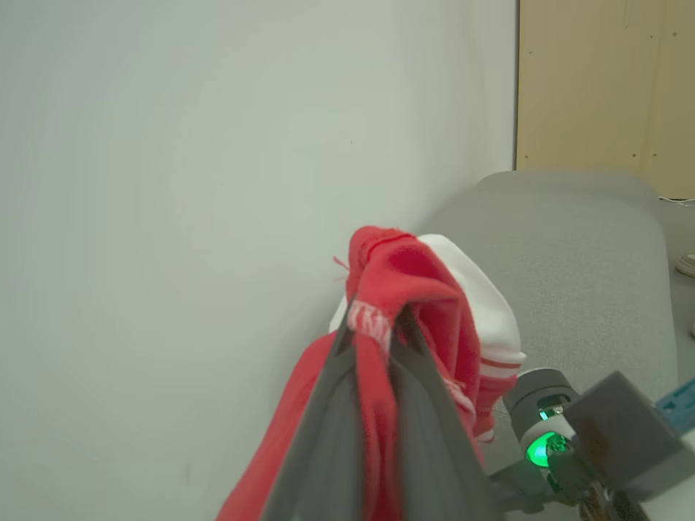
Q: closest to cam between the spot at pixel (174, 416) and the spot at pixel (318, 191)?
A: the spot at pixel (174, 416)
Q: As seen in the photo, which lies farther from the camera: the spot at pixel (184, 210) or the spot at pixel (210, 498)?
A: the spot at pixel (210, 498)
Q: Can you tell if the spot at pixel (386, 22) is closer to the camera than the spot at pixel (175, 289)? Yes or no?
A: no
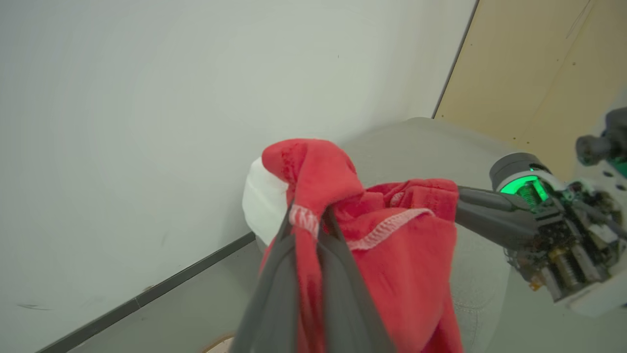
Q: closest to cam between the spot at pixel (324, 110) and the spot at pixel (213, 43)?
A: the spot at pixel (213, 43)
Q: As seen in the photo, which lies farther from the camera: the spot at pixel (411, 66) or the spot at pixel (207, 17)?
A: the spot at pixel (411, 66)
Q: Can you tell if the spot at pixel (89, 218) is closer to the camera than the spot at pixel (146, 24)? Yes or no?
A: no
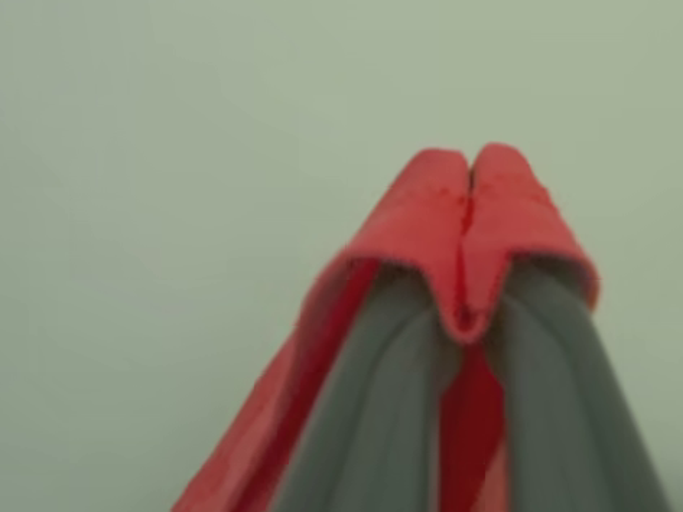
Q: closest to cam between the spot at pixel (61, 251) and the spot at pixel (663, 54)?
A: the spot at pixel (663, 54)
